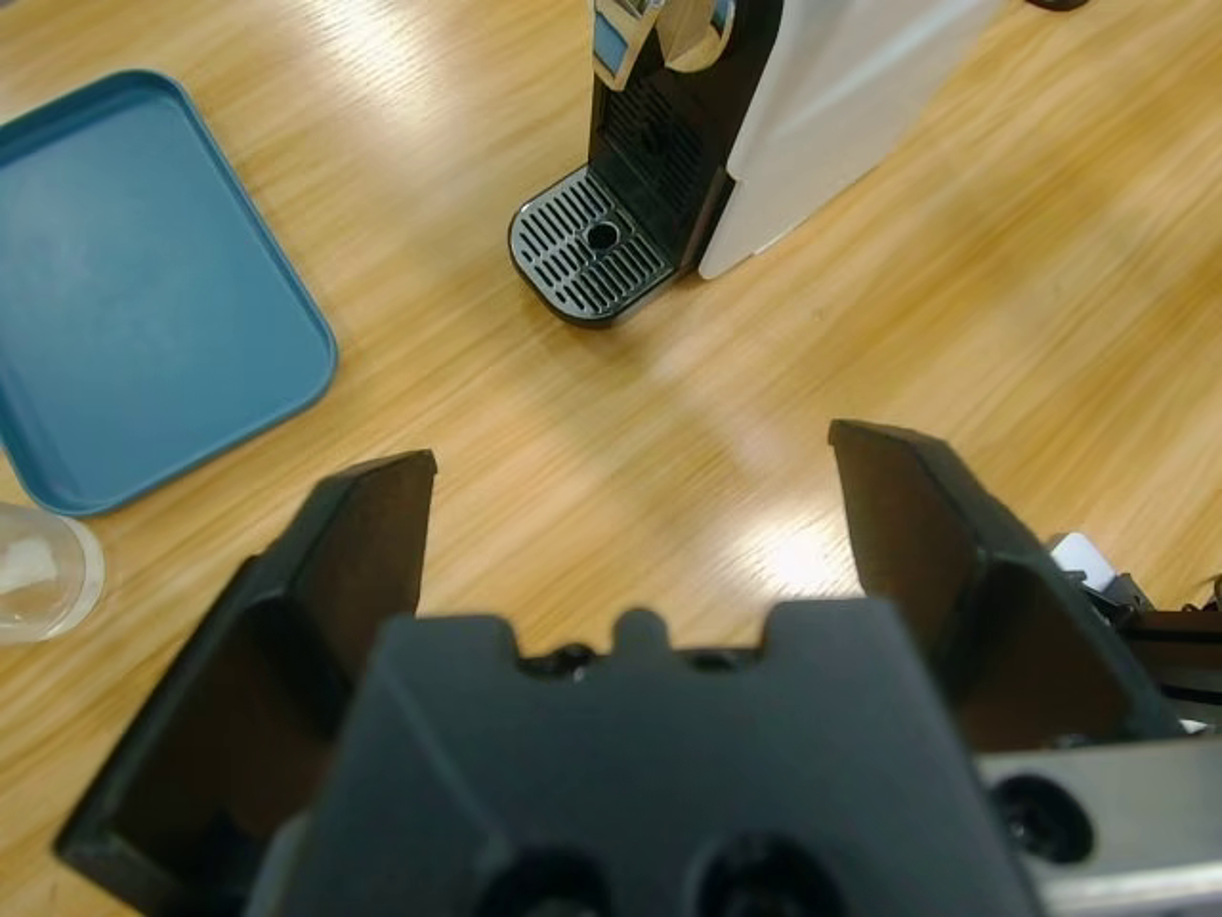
**Does the drip tray near [583, 253] measure narrower than 5 cm?
a. No b. Yes**
a

**The coffee machine near [745, 109] stays put while the drip tray near [583, 253] is moved to it. Is that move closer to the camera or farther from the camera?
a. farther b. closer**
b

